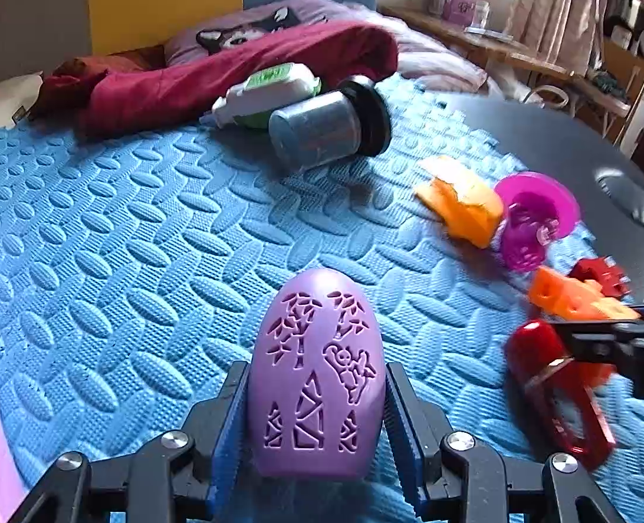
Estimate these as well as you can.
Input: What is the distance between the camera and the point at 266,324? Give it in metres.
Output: 0.114 metres.
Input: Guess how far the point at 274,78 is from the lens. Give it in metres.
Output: 0.233 metres.
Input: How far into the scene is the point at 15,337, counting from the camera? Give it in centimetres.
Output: 12.4 centimetres.
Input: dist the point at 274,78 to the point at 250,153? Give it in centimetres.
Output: 5.7 centimetres.
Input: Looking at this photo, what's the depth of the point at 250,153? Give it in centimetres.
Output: 24.3 centimetres.
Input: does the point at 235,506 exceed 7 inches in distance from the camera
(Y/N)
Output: N.
